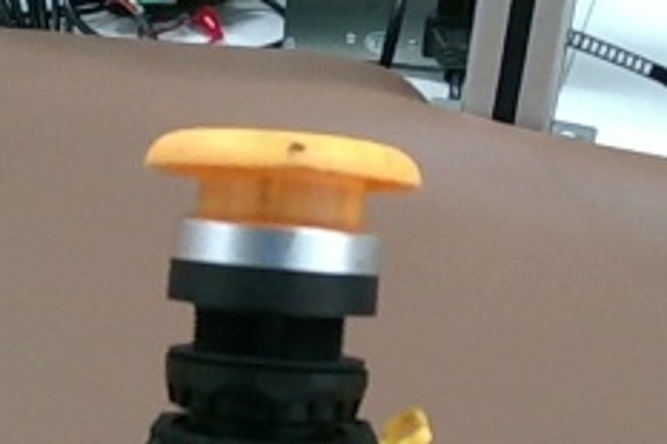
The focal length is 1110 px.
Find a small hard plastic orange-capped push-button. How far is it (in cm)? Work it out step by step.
Position in the image: (261, 176)
Edge pixels: (151, 168), (405, 188)
Size in the image = √((405 - 151)² + (188 - 168)²) = 255 px
Real size ≈ 3.3 cm
Depth = focal length × real size / size in the image = 1110 × 3.3 / 255 = 14.4 cm
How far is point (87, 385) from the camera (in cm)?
32.6
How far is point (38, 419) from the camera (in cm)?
31.1
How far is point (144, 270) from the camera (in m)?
0.386
